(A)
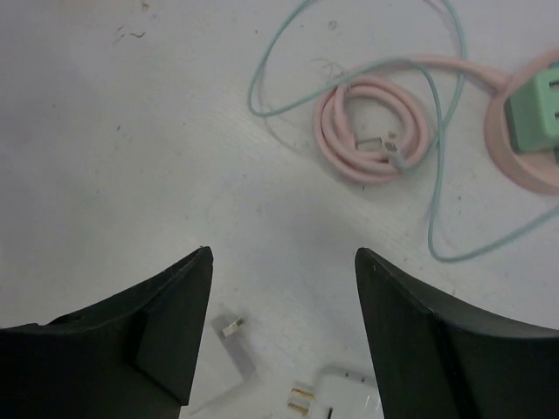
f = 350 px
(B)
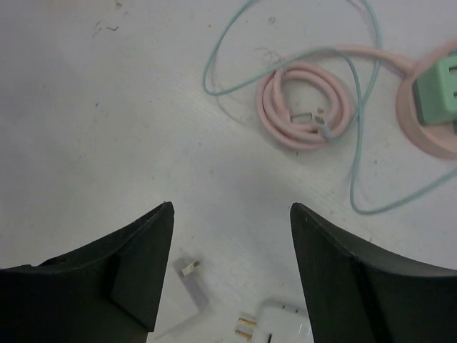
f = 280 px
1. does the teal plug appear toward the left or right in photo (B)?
right
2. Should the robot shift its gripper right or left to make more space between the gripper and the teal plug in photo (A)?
left
